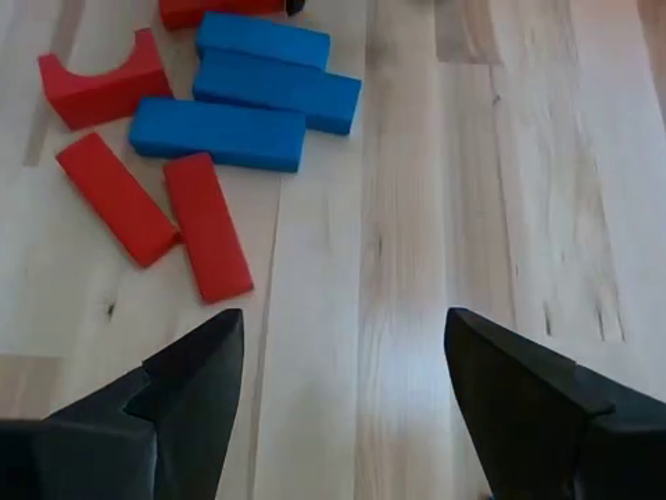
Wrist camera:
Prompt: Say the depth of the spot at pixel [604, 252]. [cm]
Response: 24.3

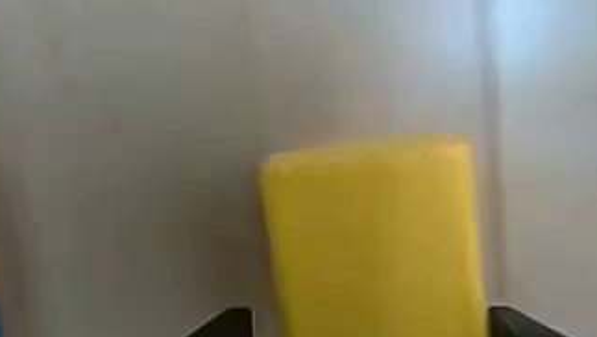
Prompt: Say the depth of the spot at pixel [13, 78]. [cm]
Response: 11.5

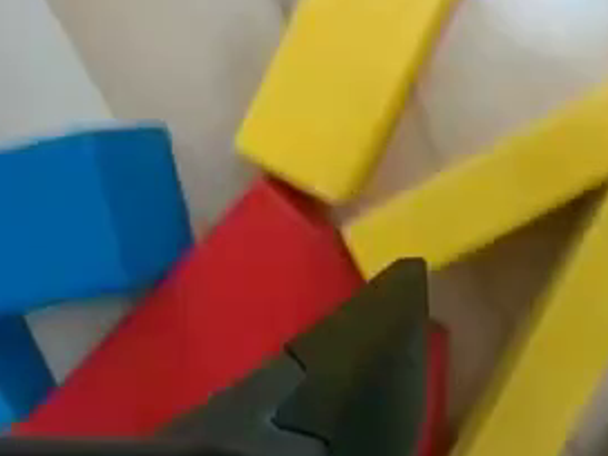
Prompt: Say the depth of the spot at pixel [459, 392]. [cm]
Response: 15.7

